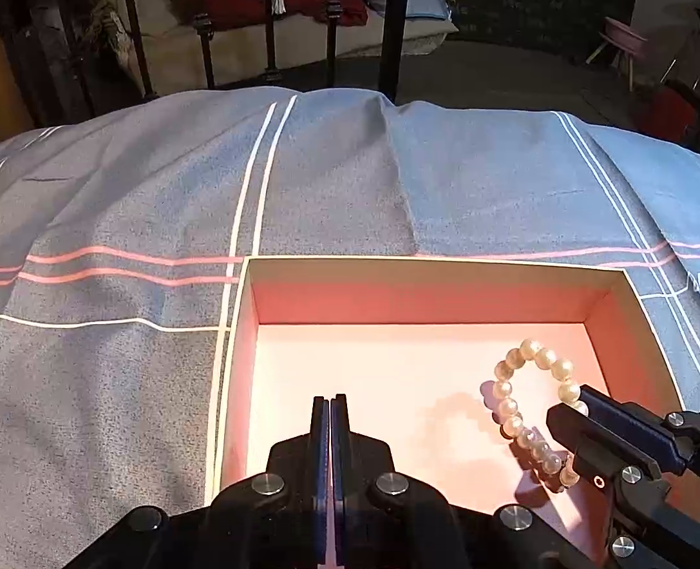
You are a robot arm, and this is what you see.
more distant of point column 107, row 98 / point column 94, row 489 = point column 107, row 98
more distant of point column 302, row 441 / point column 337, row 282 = point column 337, row 282
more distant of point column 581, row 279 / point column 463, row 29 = point column 463, row 29
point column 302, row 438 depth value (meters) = 0.096
